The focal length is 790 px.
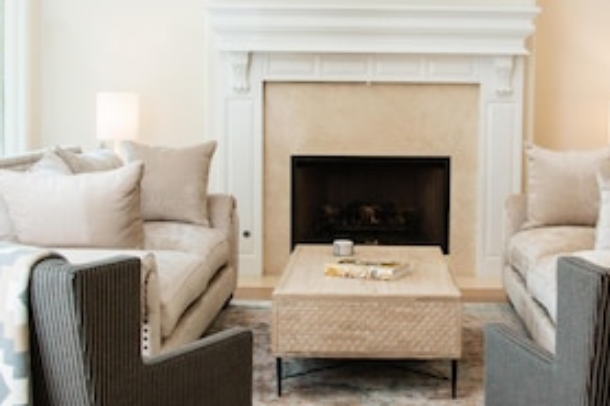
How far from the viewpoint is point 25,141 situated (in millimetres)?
5700

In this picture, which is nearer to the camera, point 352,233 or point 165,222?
point 165,222

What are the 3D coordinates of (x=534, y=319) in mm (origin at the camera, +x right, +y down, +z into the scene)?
(1034, 522, 3495)

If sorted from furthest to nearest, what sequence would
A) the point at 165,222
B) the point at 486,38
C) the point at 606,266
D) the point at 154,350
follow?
the point at 486,38
the point at 165,222
the point at 154,350
the point at 606,266

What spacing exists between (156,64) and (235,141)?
92 centimetres

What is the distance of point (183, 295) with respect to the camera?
130 inches

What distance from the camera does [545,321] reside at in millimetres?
3293

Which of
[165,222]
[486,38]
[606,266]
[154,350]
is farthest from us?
[486,38]

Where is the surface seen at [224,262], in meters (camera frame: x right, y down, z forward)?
(-0.40, 0.30, 4.20)

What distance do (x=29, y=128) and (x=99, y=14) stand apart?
0.94 metres

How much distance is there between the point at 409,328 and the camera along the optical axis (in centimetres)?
304

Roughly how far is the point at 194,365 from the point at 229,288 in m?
2.12

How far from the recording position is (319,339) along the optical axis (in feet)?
10.1

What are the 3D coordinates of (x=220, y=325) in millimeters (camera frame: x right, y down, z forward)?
(-419, 621, 4179)

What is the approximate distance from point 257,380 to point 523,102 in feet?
9.13

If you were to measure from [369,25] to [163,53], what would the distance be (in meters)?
1.57

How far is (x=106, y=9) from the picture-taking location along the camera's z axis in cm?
574

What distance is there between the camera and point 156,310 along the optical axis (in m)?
2.86

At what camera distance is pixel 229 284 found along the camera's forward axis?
4267 millimetres

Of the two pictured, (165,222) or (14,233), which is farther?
(165,222)

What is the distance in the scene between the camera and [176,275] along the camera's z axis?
10.9 feet

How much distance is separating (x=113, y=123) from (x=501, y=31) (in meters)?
2.61

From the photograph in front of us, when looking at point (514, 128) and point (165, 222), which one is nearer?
point (165, 222)
